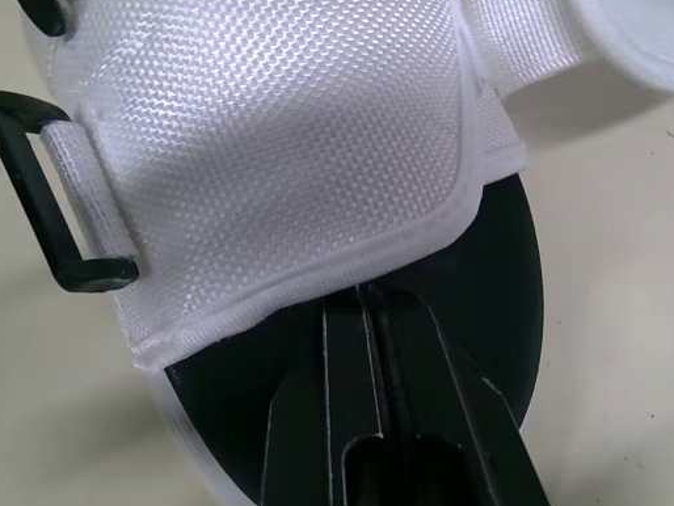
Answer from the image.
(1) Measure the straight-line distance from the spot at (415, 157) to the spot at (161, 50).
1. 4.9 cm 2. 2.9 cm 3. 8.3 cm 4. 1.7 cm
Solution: 1. 4.9 cm
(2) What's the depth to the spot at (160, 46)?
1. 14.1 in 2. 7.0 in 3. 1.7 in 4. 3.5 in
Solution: 4. 3.5 in
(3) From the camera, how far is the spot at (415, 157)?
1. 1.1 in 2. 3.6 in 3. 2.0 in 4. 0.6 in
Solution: 2. 3.6 in
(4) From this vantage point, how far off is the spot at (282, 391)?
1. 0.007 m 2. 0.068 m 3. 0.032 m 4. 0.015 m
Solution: 2. 0.068 m
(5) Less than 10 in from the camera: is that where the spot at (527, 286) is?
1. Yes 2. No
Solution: 1. Yes
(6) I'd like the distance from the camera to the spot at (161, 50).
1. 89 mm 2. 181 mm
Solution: 1. 89 mm
